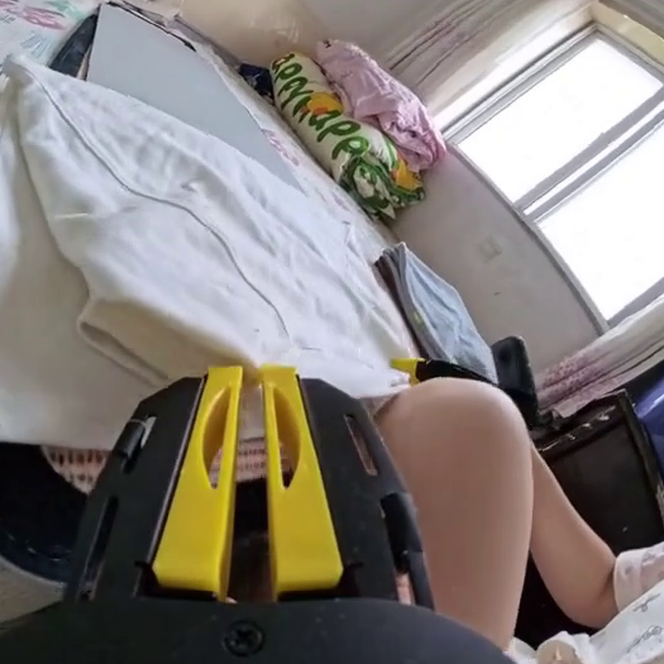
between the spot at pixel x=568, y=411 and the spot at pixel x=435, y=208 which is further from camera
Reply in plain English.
Comparing the spot at pixel x=568, y=411 with the spot at pixel x=435, y=208, the object at greater depth is the spot at pixel x=435, y=208.
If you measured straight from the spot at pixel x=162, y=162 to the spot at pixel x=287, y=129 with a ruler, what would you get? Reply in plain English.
The Euclidean distance from the spot at pixel x=162, y=162 to the spot at pixel x=287, y=129 measures 2.05 meters.
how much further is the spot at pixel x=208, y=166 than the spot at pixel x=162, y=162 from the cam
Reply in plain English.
From the camera, the spot at pixel x=208, y=166 is more distant than the spot at pixel x=162, y=162 by 0.07 meters.
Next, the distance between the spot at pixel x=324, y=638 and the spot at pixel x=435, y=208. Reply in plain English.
In the real scene, the spot at pixel x=324, y=638 and the spot at pixel x=435, y=208 are separated by 2.88 meters, point to point.
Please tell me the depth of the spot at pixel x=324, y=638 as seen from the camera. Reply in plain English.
The distance from the camera to the spot at pixel x=324, y=638 is 0.04 meters.
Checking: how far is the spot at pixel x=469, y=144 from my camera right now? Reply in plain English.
The spot at pixel x=469, y=144 lies at roughly 3.02 meters from the camera.
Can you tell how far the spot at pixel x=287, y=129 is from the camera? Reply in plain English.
The camera sees the spot at pixel x=287, y=129 at a depth of 2.15 meters.
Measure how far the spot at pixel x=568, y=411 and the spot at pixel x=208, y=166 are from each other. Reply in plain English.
Taking depth into account, the spot at pixel x=568, y=411 and the spot at pixel x=208, y=166 are 1.89 meters apart.
